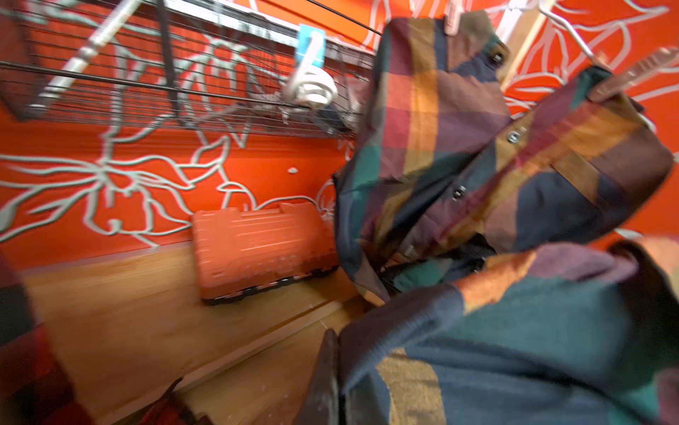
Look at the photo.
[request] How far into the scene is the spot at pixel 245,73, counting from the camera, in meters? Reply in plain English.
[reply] The distance from the camera to the spot at pixel 245,73 comes out to 0.398 meters.
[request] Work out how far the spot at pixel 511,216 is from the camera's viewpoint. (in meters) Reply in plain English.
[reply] From where the picture was taken, the spot at pixel 511,216 is about 0.274 meters away.
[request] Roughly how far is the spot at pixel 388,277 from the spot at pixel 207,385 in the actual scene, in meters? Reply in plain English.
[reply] Taking depth into account, the spot at pixel 388,277 and the spot at pixel 207,385 are 0.298 meters apart.
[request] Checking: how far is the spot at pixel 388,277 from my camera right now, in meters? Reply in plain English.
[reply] The depth at the spot at pixel 388,277 is 0.420 meters.
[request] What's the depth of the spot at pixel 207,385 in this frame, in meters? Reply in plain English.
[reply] Relative to the camera, the spot at pixel 207,385 sits at a depth of 0.313 meters.
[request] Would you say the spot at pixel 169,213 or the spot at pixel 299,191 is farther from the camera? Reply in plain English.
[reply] Of the spot at pixel 169,213 and the spot at pixel 299,191, the one farther from the camera is the spot at pixel 299,191.
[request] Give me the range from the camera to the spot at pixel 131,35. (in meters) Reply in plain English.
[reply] Along the camera's viewing axis, the spot at pixel 131,35 is 0.309 meters out.
